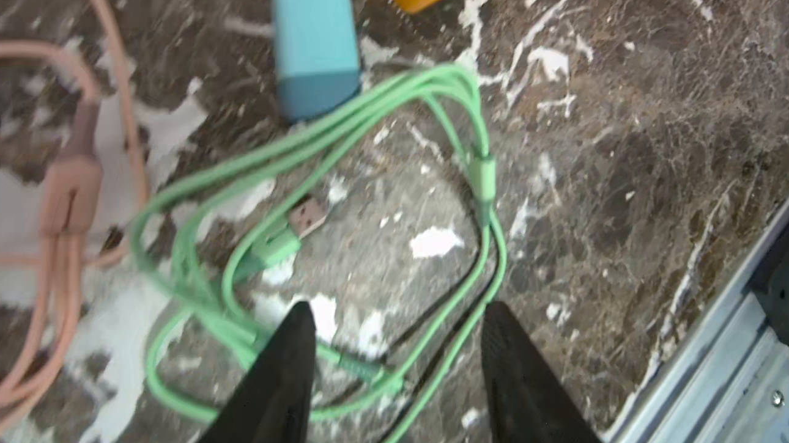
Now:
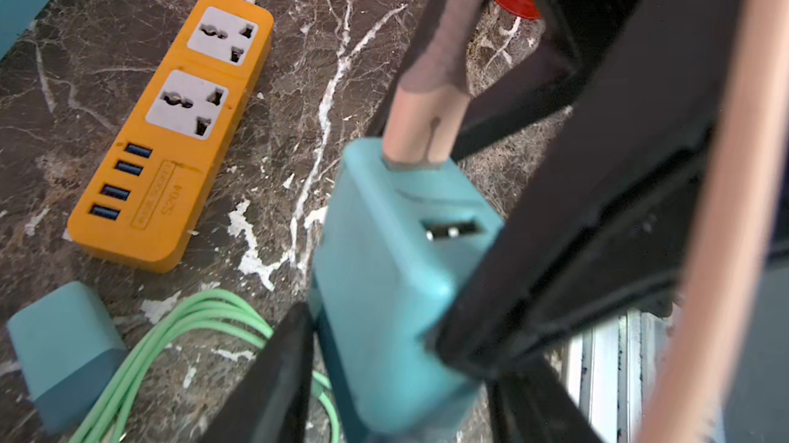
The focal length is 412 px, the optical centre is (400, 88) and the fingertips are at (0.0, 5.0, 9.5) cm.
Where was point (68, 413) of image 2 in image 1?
[307, 109]
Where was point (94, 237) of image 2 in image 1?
out of view
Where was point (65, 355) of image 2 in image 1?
[321, 48]
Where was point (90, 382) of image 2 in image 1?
[332, 91]
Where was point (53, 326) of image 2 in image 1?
[319, 9]
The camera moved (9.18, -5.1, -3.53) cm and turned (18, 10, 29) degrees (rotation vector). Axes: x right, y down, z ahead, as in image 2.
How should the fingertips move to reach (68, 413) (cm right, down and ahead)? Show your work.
In image 1: (307, 109)
Lens distortion: small
With the camera's turn undone = (307, 109) rotated by (-18, -10, -29) degrees = (279, 315)
Parallax in x = 279 - 68 = 211 px
Pixels from centre = 279 - 400 = -121 px
Depth = (focal length · move right - pixels from centre · move ahead) / parallax = (412 · 9.18 - (-121) · (-3.53)) / 211 = (3782.16 - 427.13) / 211 = 3355.03 / 211 = 15.9 cm
Right of the camera ≈ -12.8 cm
Down from the camera ≈ 11.8 cm
Offset = (right, down, depth) - fingertips = (-12.8, 11.8, 15.9) - (0.0, 5.0, 9.5) = (-12.8, 6.8, 6.4) cm
Between the fingers? no
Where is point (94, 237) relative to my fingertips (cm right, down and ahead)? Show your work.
In image 1: out of view, so can't triangulate
Depth ≈ 19.3 cm
Right of the camera ≈ -14.3 cm
Down from the camera ≈ 6.6 cm
Offset = (right, down, depth) - fingertips = (-14.3, 6.6, 19.3) - (0.0, 5.0, 9.5) = (-14.3, 1.6, 9.8) cm
Between the fingers? no
